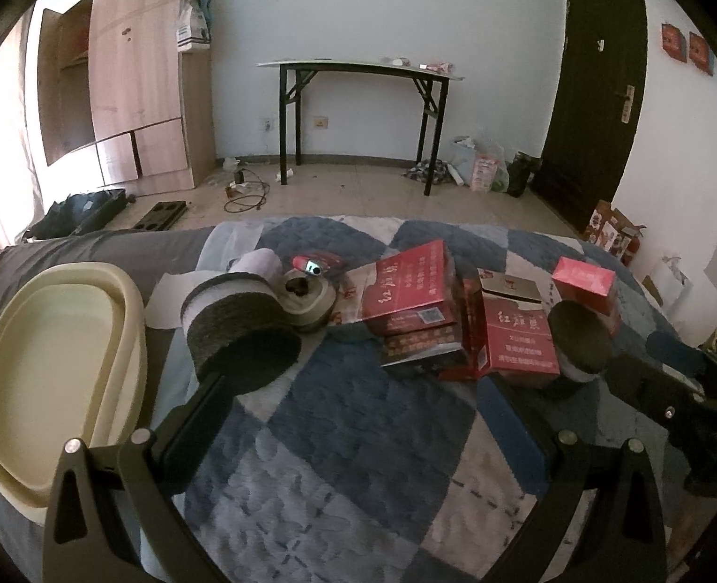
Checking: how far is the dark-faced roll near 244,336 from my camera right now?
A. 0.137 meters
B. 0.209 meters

A.

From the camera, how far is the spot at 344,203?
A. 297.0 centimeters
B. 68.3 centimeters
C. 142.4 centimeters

C.

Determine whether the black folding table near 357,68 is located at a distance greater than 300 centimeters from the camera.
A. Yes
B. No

B.

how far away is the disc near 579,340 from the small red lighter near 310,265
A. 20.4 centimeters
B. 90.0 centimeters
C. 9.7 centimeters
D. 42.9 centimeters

A.

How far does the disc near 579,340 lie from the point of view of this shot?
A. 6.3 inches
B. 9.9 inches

A.

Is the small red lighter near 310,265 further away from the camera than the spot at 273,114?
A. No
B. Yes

A.

